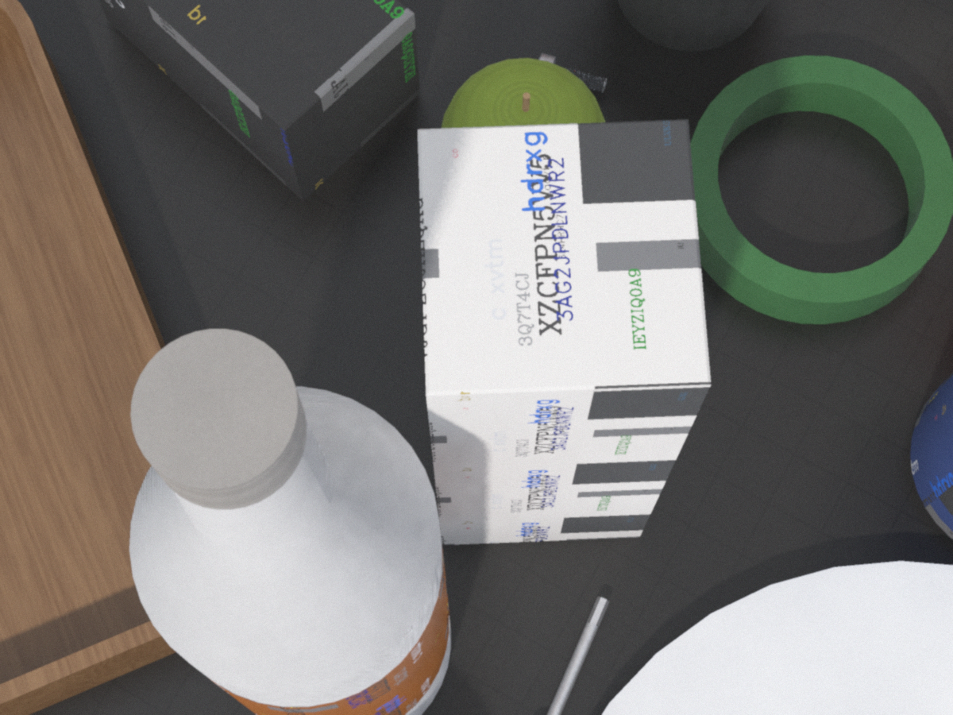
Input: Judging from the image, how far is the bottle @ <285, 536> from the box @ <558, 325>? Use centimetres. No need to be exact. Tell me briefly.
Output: Roughly 11 cm in a straight line.
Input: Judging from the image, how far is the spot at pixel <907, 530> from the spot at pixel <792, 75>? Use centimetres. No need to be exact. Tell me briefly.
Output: Roughly 17 cm in a straight line.
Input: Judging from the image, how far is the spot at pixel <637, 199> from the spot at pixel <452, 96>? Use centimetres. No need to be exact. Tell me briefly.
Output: Roughly 24 cm in a straight line.
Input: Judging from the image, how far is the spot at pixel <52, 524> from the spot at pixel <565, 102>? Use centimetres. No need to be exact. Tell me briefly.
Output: Roughly 24 cm in a straight line.
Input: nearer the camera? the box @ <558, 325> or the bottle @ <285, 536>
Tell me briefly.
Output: The bottle, I think.
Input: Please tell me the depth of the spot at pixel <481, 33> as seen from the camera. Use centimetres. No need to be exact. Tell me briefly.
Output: About 66 cm.
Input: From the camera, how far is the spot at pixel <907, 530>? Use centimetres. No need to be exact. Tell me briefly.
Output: About 60 cm.
